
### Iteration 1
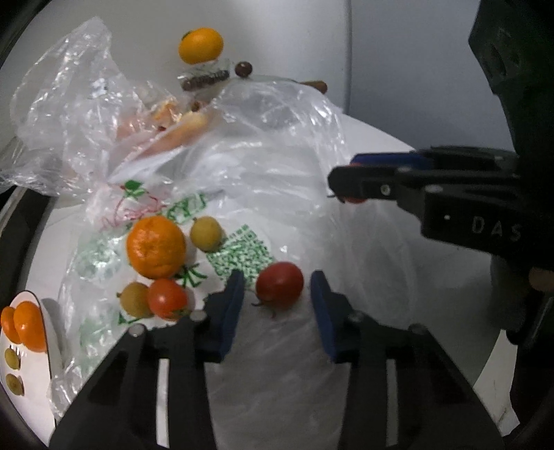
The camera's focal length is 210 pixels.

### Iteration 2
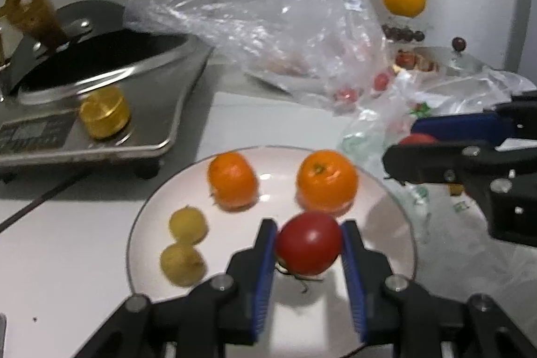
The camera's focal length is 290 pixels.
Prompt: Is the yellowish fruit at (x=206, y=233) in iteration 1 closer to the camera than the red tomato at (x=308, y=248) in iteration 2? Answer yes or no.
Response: No

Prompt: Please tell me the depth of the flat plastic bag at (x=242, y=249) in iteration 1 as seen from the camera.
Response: About 156 mm

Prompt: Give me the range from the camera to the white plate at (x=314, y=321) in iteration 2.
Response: About 139 mm

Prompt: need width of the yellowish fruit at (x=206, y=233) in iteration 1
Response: About 26 mm

